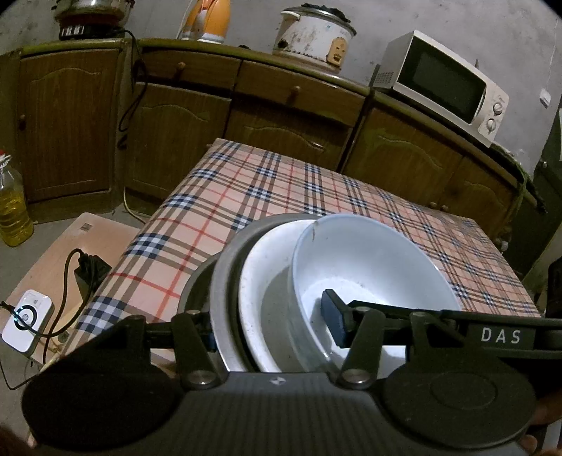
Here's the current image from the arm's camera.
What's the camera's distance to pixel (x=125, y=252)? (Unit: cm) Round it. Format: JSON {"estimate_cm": 24}
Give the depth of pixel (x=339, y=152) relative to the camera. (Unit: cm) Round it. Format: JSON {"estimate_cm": 76}
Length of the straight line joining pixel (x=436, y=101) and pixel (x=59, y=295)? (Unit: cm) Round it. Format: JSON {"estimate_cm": 107}
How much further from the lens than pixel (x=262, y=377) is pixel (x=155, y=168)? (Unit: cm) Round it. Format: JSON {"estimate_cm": 76}
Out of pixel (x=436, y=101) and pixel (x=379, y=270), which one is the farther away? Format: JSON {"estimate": "pixel (x=436, y=101)"}
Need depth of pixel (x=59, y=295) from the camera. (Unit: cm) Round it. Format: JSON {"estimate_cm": 27}
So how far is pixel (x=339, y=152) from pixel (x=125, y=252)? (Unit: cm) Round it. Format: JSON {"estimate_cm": 68}
